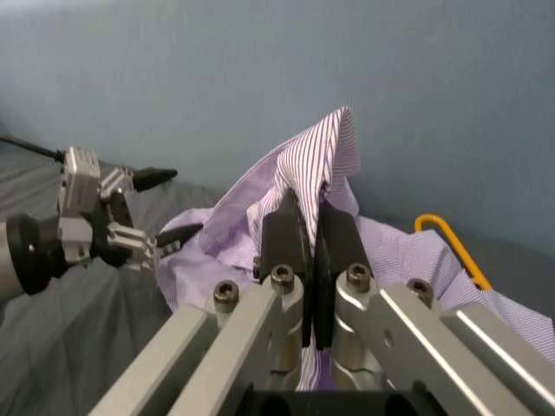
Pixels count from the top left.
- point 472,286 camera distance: 32.5 centimeters
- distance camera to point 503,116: 42.6 centimeters
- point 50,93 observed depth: 85.9 centimeters
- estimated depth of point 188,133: 70.1 centimeters
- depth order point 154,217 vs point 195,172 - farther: Point 195,172
